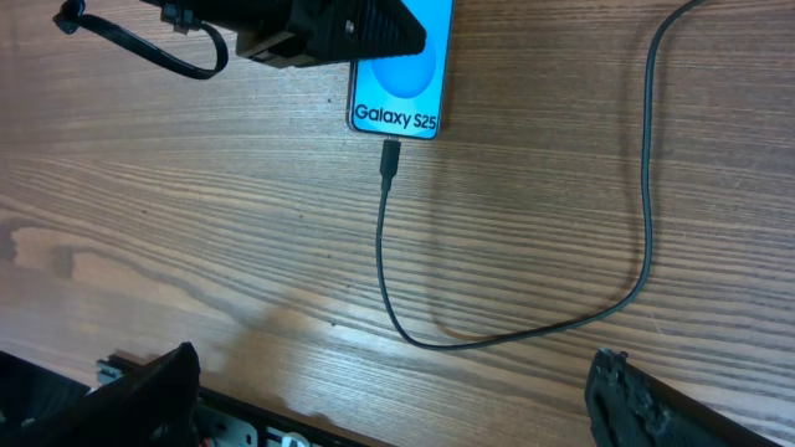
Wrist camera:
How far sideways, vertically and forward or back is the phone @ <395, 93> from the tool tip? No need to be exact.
0 cm right, 4 cm up and 20 cm forward
